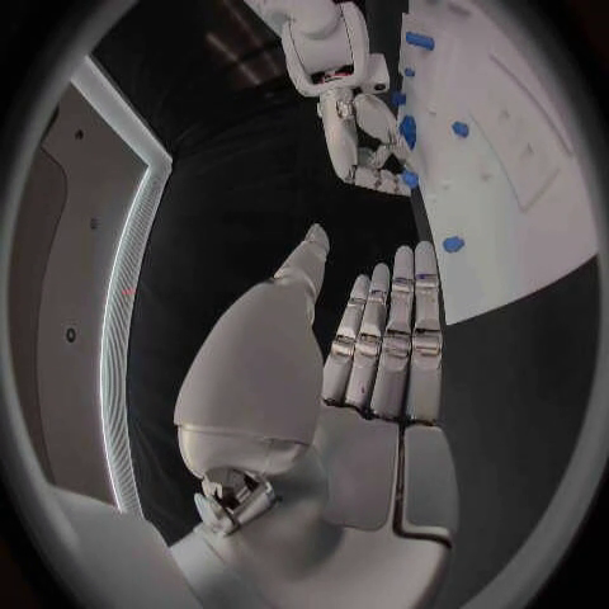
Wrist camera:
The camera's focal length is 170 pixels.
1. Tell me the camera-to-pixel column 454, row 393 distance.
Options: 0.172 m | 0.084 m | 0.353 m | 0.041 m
0.172 m
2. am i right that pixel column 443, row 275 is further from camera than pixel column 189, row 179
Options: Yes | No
No
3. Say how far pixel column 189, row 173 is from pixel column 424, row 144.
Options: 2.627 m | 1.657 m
1.657 m
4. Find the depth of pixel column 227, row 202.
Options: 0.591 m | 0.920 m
0.920 m
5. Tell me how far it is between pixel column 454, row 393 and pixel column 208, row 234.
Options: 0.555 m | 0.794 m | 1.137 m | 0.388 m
1.137 m
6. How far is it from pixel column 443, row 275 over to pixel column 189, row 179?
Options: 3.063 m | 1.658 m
1.658 m
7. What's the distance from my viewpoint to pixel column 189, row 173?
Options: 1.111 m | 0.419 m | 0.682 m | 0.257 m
1.111 m
